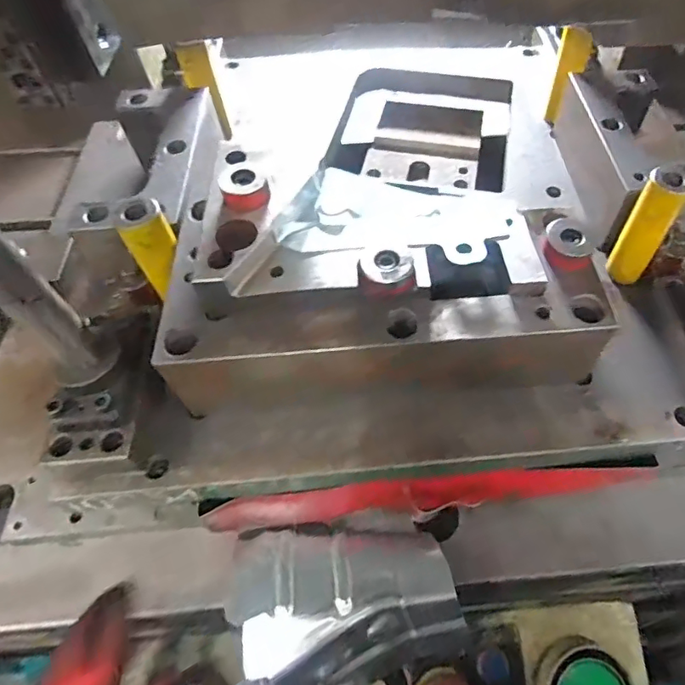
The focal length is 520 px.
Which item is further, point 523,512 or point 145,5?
point 523,512

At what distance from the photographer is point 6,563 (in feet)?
2.08

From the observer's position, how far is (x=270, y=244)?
17.33 inches

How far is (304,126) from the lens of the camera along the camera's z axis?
75.6 cm

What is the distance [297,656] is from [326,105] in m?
0.68

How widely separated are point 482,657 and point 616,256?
42.9 cm

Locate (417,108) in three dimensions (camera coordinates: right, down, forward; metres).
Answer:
(0.129, -0.401, 0.832)

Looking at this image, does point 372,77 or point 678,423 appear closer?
point 678,423

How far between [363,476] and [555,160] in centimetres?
48.6

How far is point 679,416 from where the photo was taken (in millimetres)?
478

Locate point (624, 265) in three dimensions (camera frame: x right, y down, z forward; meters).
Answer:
(0.315, -0.087, 0.541)

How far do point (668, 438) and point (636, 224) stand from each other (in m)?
0.21

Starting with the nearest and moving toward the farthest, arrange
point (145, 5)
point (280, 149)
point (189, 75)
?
point (145, 5), point (189, 75), point (280, 149)

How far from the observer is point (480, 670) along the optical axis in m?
0.54

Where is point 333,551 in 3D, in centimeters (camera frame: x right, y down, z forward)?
(-0.3, 19.2, 53.8)

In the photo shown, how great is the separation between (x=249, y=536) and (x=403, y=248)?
1.138ft

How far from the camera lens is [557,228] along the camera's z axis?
44.1 centimetres

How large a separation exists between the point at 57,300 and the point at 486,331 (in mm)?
330

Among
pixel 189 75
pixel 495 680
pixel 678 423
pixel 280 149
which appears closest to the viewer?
pixel 678 423

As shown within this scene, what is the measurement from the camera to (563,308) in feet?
1.40

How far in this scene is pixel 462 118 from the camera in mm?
815

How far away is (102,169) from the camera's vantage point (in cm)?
83.7
